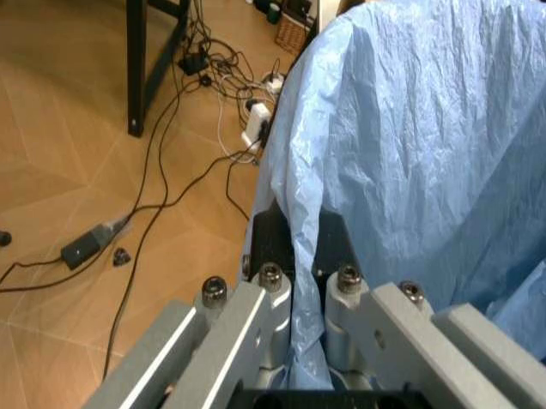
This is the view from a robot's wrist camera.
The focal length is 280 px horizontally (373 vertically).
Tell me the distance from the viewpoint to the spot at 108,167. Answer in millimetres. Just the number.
1057
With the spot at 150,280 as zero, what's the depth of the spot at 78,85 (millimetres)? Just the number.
300
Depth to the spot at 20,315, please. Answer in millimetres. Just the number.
739
